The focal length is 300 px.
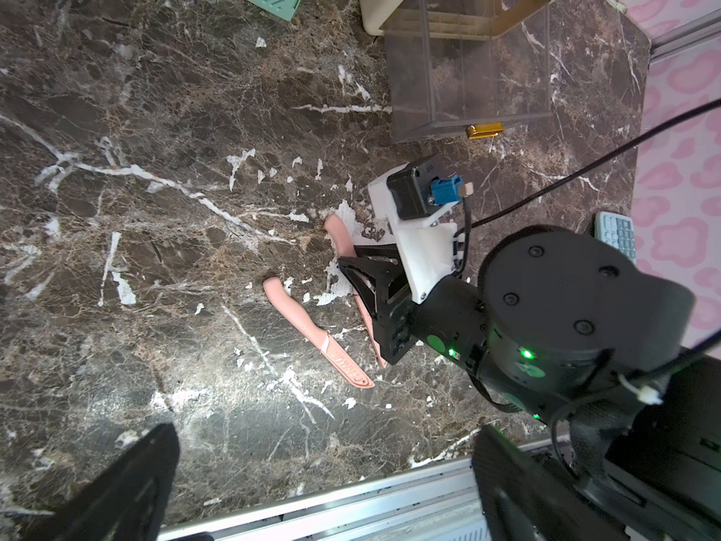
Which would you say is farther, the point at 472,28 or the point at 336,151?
the point at 472,28

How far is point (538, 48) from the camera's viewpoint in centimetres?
47.7

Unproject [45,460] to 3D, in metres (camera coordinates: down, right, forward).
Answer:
(0.135, -0.238, 0.199)

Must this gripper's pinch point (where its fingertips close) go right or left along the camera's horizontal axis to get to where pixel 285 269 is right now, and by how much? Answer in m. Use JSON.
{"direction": "left", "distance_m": 0.063}

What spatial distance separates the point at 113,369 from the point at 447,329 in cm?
26.0

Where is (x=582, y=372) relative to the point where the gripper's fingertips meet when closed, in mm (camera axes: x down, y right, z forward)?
(-9, 107, 49)

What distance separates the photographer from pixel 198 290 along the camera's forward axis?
25.0 centimetres

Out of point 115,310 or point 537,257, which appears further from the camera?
point 115,310

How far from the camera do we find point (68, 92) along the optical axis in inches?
7.70

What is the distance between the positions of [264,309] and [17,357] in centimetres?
18.2

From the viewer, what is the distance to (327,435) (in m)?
0.327

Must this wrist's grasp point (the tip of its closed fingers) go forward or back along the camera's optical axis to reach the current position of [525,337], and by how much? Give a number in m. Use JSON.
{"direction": "forward", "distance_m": 0.049}

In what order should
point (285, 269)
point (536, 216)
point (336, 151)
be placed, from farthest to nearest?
point (536, 216) > point (336, 151) > point (285, 269)

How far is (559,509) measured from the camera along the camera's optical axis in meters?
0.068

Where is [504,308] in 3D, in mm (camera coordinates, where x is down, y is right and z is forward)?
(17, 66, 151)

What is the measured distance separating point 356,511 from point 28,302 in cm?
37.1

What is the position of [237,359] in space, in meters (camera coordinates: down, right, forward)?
(0.079, -0.117, 0.271)

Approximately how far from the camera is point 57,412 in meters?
0.202

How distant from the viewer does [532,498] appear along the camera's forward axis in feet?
0.244

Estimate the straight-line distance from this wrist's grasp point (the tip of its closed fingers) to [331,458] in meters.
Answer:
0.279

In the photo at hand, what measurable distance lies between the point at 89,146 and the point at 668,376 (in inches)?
13.80

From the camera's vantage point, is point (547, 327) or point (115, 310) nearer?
point (547, 327)

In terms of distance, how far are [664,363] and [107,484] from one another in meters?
0.186

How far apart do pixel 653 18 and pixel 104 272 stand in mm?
968

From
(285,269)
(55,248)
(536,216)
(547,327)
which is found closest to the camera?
(547,327)

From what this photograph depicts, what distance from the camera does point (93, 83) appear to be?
0.203 m

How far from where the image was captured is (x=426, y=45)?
0.275 metres
